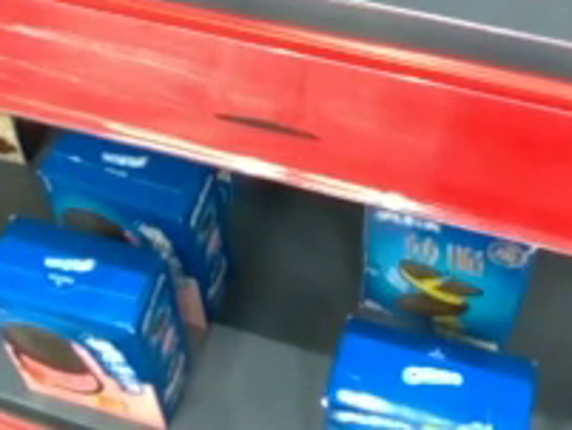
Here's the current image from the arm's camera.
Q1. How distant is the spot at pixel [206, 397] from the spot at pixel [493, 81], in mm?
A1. Around 444 millimeters, point to point.

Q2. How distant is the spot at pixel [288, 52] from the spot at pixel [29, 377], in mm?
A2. Around 454 millimeters, point to point.

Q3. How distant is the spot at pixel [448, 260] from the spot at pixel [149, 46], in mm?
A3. Around 354 millimeters, point to point.

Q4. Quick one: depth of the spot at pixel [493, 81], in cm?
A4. The camera is 21.1 centimeters from the spot at pixel [493, 81].

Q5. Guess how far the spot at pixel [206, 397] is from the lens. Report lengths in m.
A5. I'd say 0.619 meters.

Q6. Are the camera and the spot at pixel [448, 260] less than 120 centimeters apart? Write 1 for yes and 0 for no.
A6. 1

